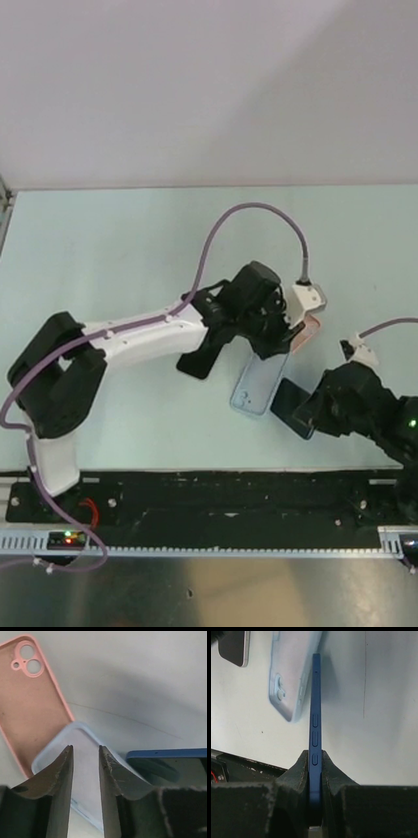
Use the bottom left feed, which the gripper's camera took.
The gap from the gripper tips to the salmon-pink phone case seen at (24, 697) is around 111 millimetres.
